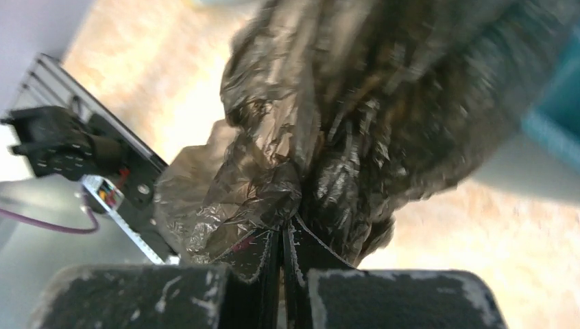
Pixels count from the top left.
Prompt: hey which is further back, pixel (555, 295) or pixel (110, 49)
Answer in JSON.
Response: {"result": "pixel (110, 49)"}

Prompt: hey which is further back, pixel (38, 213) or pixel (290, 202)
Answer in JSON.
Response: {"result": "pixel (38, 213)"}

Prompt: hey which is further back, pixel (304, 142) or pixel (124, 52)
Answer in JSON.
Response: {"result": "pixel (124, 52)"}

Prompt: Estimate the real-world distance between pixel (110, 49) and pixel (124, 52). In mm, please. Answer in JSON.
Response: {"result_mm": 35}

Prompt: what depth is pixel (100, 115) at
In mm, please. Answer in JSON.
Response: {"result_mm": 521}

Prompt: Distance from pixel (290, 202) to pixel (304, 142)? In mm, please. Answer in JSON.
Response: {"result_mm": 27}

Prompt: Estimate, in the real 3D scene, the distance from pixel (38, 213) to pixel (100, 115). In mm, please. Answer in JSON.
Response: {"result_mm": 232}

